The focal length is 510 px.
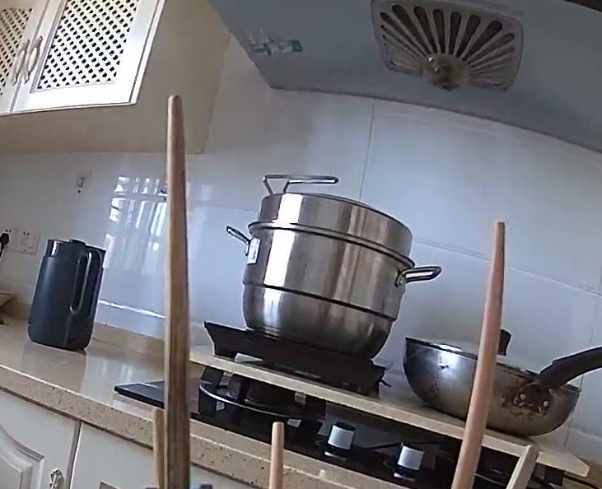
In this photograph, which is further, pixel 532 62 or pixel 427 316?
pixel 427 316

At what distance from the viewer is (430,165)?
3.846 feet

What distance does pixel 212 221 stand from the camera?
4.223 feet

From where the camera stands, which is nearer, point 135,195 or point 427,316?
point 427,316

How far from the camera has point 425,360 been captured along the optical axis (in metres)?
0.743

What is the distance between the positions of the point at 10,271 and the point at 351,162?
1.086m

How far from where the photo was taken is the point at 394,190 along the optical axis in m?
1.182

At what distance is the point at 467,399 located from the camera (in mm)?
684

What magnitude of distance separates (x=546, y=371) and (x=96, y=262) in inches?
34.14

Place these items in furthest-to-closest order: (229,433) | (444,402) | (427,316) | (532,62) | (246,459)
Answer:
1. (427,316)
2. (532,62)
3. (444,402)
4. (229,433)
5. (246,459)

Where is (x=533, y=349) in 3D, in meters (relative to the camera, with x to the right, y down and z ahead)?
(0.526, 0.194, 1.032)

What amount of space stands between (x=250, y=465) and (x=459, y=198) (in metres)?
0.822

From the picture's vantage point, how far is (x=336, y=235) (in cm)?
79.4

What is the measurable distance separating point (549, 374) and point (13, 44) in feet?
4.677

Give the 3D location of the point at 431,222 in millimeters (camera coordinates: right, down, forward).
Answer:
(302, -60, 1146)

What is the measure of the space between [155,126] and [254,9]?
38.8cm

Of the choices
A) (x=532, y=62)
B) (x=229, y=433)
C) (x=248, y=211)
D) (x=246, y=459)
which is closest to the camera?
(x=246, y=459)

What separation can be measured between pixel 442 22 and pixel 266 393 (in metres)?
0.757

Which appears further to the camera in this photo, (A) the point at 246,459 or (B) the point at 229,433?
(B) the point at 229,433

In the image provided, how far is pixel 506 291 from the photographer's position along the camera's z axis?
107.4 cm

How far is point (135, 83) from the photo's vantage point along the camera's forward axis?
102.0 centimetres

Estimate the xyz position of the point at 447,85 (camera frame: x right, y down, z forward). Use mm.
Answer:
(312, -338, 990)

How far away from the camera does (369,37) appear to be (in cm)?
97.9
